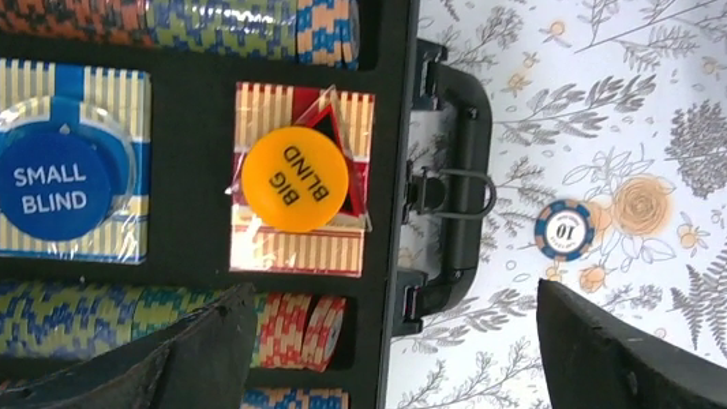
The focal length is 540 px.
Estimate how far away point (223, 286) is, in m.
0.27
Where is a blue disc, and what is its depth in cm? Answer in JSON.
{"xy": [53, 186], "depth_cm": 23.3}
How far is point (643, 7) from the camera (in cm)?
33.6
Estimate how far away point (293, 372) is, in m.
0.28
